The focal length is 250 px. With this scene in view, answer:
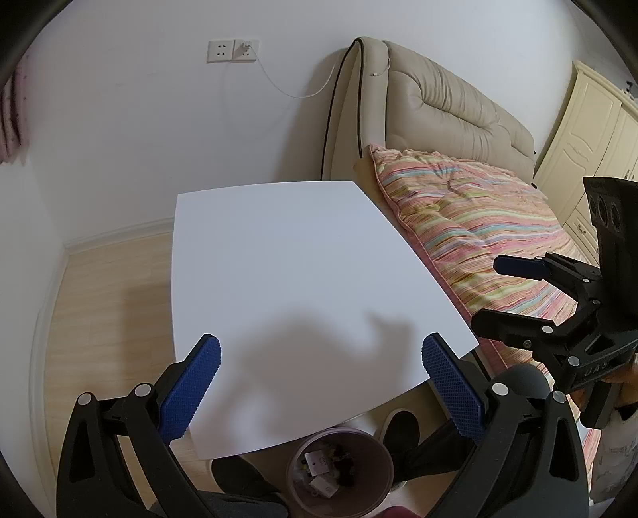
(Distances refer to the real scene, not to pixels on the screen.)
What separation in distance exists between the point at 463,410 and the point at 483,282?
507 millimetres

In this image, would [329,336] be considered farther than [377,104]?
No

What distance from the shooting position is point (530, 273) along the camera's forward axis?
16.1cm

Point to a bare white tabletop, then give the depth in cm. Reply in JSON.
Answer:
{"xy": [302, 287], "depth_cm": 28.2}

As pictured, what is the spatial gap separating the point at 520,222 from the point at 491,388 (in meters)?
0.914

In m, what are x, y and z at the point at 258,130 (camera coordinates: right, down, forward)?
(-0.236, -0.524, 0.795)

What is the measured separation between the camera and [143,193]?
762mm

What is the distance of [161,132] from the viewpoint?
631 mm

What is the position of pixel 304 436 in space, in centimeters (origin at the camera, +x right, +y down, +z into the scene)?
(-1.5, 14.4, 17.6)

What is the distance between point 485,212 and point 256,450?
0.740 meters

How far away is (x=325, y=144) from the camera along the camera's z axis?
35.14 inches

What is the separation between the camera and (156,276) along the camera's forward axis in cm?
78.1

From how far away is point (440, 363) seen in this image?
89 millimetres

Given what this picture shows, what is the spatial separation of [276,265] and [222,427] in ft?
0.637

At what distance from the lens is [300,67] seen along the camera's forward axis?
2.134 feet

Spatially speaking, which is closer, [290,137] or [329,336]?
[329,336]

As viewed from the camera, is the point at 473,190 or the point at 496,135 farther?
the point at 496,135

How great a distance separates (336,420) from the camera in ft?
0.620
